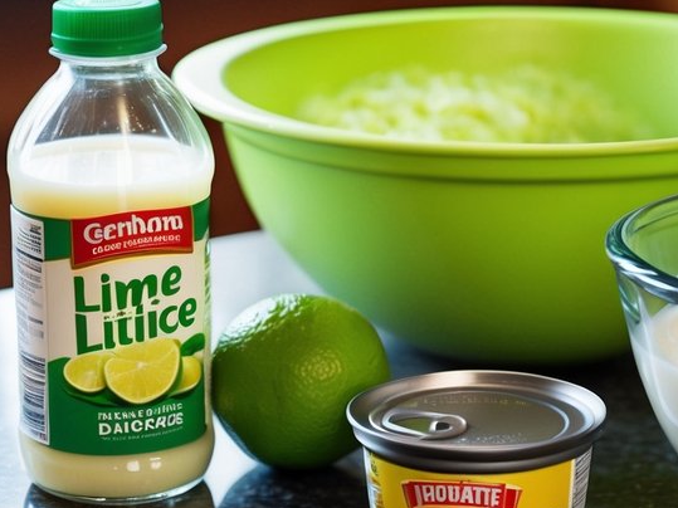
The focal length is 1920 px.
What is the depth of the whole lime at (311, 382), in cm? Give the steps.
Edge pixels: (211, 378), (389, 378)
Physical size: about 8.3 cm
Size in pixels = 389 - 211 = 178 px
Distance = focal length * physical size / size in pixels = 1920 * 8.3 / 178 = 89.5 cm
